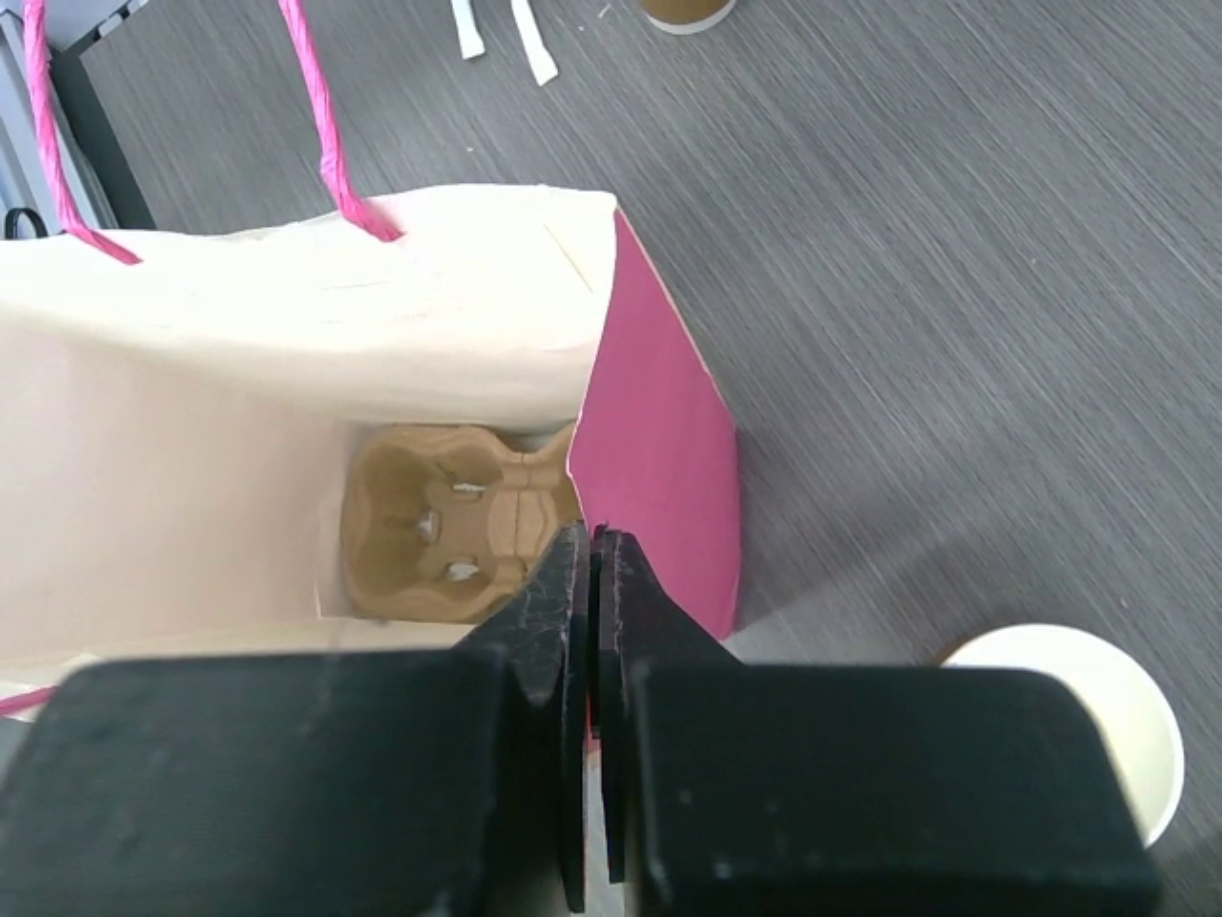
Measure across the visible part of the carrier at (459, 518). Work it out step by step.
Actual size ≈ 10.1 cm
Edge pixels: (458, 622), (461, 427)
Apparent size = √((461 − 458)² + (622 − 427)²) = 195 px
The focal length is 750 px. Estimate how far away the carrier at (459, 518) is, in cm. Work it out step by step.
Depth = focal length × actual size ÷ apparent size = 750 × 10.1 ÷ 195 = 38.8 cm
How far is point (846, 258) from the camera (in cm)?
40.6
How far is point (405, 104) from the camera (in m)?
0.49
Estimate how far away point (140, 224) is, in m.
0.53
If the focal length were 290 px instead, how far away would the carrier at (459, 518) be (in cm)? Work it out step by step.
Depth = focal length × actual size ÷ apparent size = 290 × 10.1 ÷ 195 = 15.0 cm
